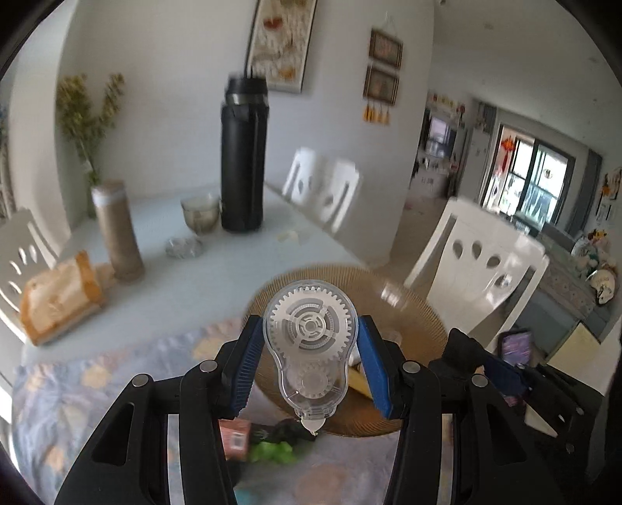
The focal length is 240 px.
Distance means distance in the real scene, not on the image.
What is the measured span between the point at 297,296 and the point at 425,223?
347.2cm

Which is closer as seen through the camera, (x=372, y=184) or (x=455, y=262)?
(x=455, y=262)

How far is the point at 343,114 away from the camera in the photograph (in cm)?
102.0

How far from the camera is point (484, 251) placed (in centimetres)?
54.1

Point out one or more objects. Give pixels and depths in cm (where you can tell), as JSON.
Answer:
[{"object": "glass bowl", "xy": [200, 213]}, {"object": "tall black flask", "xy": [243, 155], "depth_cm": 46.7}, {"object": "tan bottle", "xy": [116, 229], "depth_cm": 32.3}, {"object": "white table", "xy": [159, 248], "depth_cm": 49.0}, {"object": "round woven tray", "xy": [412, 307], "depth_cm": 33.5}, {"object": "bread bag", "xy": [58, 299]}]

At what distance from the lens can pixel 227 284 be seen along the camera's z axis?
42.3 cm

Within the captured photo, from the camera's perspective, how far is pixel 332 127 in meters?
1.034

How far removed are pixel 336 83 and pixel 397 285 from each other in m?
1.028

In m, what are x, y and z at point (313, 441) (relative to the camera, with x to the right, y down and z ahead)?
(0.006, 0.205, 0.212)

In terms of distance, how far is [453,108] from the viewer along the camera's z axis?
320.8cm

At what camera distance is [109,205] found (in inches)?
11.63

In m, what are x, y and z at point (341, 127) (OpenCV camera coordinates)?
(0.164, -0.659, 1.062)

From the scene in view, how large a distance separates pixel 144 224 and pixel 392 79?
1404mm

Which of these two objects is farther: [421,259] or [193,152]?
[193,152]

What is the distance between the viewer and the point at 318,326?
0.114 m

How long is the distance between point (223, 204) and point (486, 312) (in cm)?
76.5

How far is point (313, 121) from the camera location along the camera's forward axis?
38.22 inches

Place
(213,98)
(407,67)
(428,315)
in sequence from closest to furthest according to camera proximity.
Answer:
(428,315), (213,98), (407,67)
